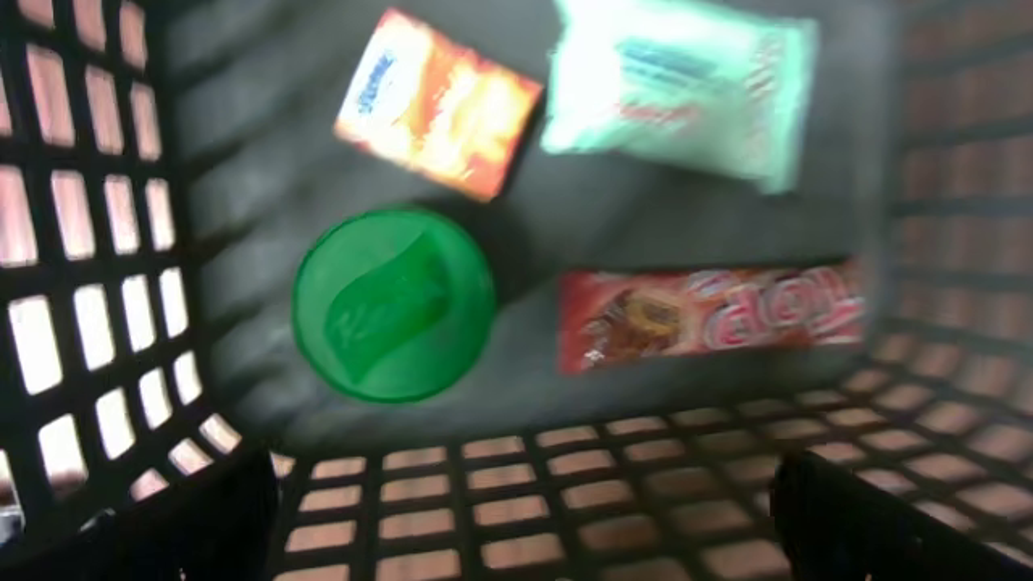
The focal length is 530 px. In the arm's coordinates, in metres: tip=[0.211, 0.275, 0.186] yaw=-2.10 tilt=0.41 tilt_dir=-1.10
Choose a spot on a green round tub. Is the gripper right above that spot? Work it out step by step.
Green round tub: at (393, 304)
Where the gripper would land: (461, 363)
Gap right in the image: about -0.022 m
Gap up in the image: about 0.021 m
Image right, in the arm's axes = (cos(yaw), sin(yaw)) = (cos(-2.10), sin(-2.10)) = (-0.505, -0.863)
Image up, in the arm's axes = (-sin(yaw), cos(yaw)) = (0.863, -0.505)
Move = gap right * image right + gap up * image up = -0.022 * (-0.505, -0.863) + 0.021 * (0.863, -0.505) = (0.029, 0.008) m
Target = tip + move = (0.211, 0.275) + (0.029, 0.008) = (0.240, 0.283) m
Length of the move = sqrt(0.029^2 + 0.008^2) = 0.030 m
Lined up (within 0.02 m)? 0.030 >= 0.02, so no
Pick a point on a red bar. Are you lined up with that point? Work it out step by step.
Red bar: at (709, 315)
Where the gripper would land: (461, 363)
Gap right in the image: about 0.134 m
Gap up in the image: about 0.002 m
Image right, in the arm's axes = (cos(yaw), sin(yaw)) = (cos(-2.10), sin(-2.10)) = (-0.505, -0.863)
Image up, in the arm's axes = (-sin(yaw), cos(yaw)) = (0.863, -0.505)
Move = gap right * image right + gap up * image up = 0.134 * (-0.505, -0.863) + 0.002 * (0.863, -0.505) = (-0.066, -0.117) m
Target = tip + move = (0.211, 0.275) + (-0.066, -0.117) = (0.145, 0.158) m
Length of the move = sqrt((-0.066)^2 + (-0.117)^2) = 0.134 m
Lined up (within 0.02 m)? 0.134 >= 0.02, so no
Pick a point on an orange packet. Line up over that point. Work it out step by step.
Orange packet: at (436, 102)
Where the gripper would land: (461, 363)
Gap right in the image: about -0.004 m
Gap up in the image: about 0.095 m
Image right, in the arm's axes = (cos(yaw), sin(yaw)) = (cos(-2.10), sin(-2.10)) = (-0.505, -0.863)
Image up, in the arm's axes = (-sin(yaw), cos(yaw)) = (0.863, -0.505)
Move = gap right * image right + gap up * image up = -0.004 * (-0.505, -0.863) + 0.095 * (0.863, -0.505) = (0.084, -0.045) m
Target = tip + move = (0.211, 0.275) + (0.084, -0.045) = (0.295, 0.230) m
Length of the move = sqrt(0.084^2 + (-0.045)^2) = 0.095 m
Already lined up (within 0.02 m)? 0.095 >= 0.02, so no
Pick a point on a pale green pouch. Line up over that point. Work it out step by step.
Pale green pouch: at (678, 89)
Where the gripper would land: (461, 363)
Gap right in the image: about 0.107 m
Gap up in the image: about 0.109 m
Image right, in the arm's axes = (cos(yaw), sin(yaw)) = (cos(-2.10), sin(-2.10)) = (-0.505, -0.863)
Image up, in the arm's axes = (-sin(yaw), cos(yaw)) = (0.863, -0.505)
Move = gap right * image right + gap up * image up = 0.107 * (-0.505, -0.863) + 0.109 * (0.863, -0.505) = (0.040, -0.147) m
Target = tip + move = (0.211, 0.275) + (0.040, -0.147) = (0.251, 0.128) m
Length of the move = sqrt(0.040^2 + (-0.147)^2) = 0.152 m
Already lined up (within 0.02 m)? 0.152 >= 0.02, so no
